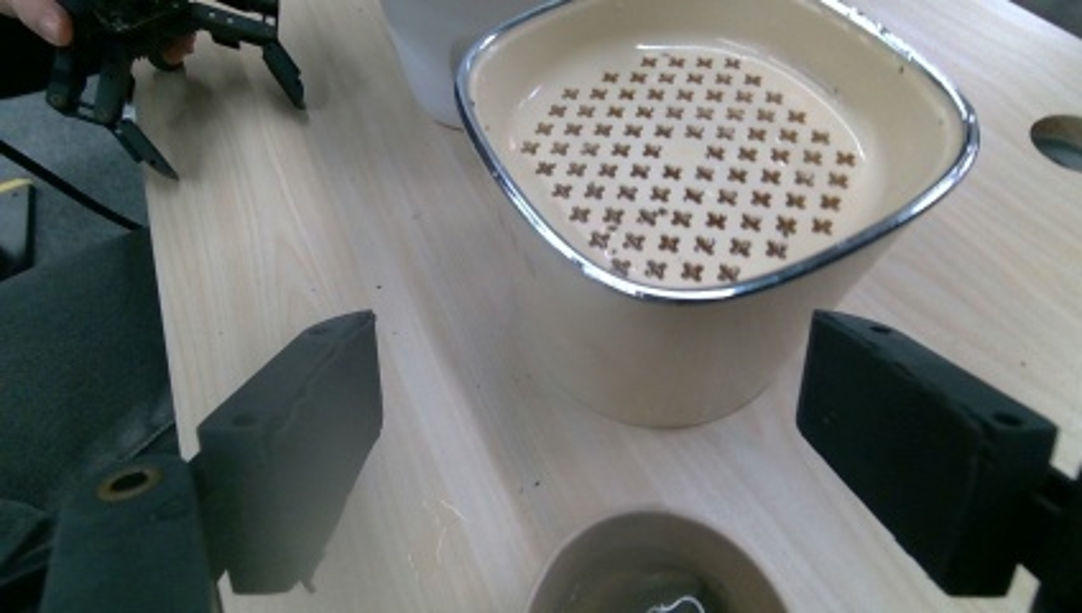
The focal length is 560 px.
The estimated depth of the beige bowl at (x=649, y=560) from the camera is seven inches.
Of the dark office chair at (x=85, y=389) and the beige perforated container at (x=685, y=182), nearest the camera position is the beige perforated container.
